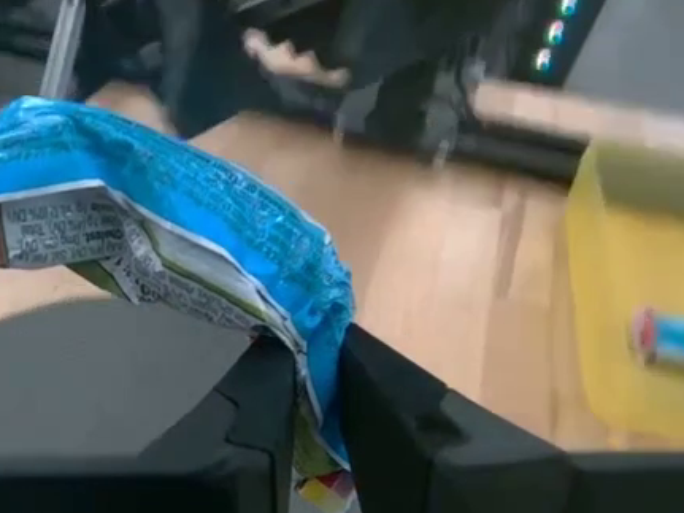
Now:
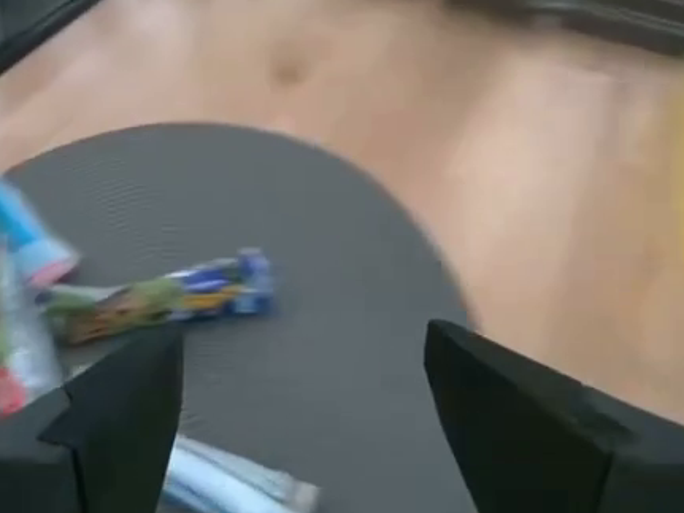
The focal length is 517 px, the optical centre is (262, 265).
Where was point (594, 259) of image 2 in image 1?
[502, 410]
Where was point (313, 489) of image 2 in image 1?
out of view
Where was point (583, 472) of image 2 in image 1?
on the gripper
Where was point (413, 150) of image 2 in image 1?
hidden
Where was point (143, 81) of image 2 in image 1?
hidden
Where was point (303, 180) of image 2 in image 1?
[213, 351]
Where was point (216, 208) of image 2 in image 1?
[124, 393]
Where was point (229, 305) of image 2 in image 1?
out of view
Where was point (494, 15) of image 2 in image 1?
[390, 152]
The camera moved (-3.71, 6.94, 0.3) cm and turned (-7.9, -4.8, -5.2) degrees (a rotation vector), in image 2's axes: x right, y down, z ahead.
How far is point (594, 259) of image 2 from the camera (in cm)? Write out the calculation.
Match in image 1: (502, 410)
Lens distortion: small
Corrected for the turn = (502, 410) rotated by (7.9, 4.8, 5.2) degrees = (537, 363)
Disparity in y = 363 - 259 = 104 px
Pixels from centre = 363 - 265 = 98 px
Depth = (focal length × move down - pixels from centre × move ahead) / disparity = (517 × 6.94 - 98 × 0.3) / 104 = (3587.98 - 29.4) / 104 = 3558.58 / 104 = 34.2 cm
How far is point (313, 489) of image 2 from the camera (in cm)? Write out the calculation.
Match in image 1: out of view, so can't triangulate
Depth by eye ≈ 25.4 cm
